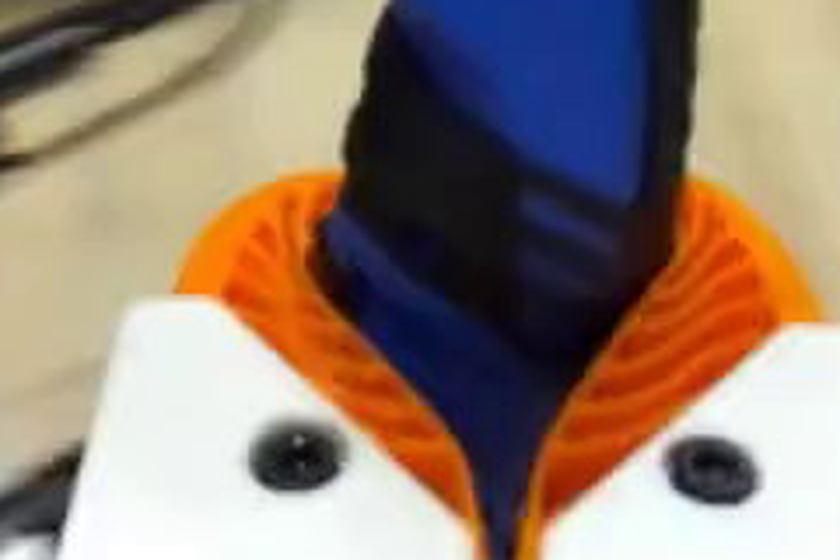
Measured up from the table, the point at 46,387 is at 0.0 centimetres.
